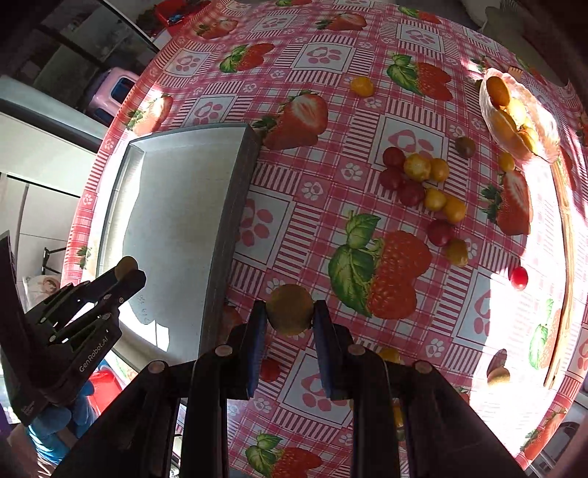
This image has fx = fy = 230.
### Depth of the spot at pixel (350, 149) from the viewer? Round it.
0.20m

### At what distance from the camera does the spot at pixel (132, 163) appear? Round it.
0.26m

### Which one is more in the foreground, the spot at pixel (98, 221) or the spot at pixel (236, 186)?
The spot at pixel (236, 186)

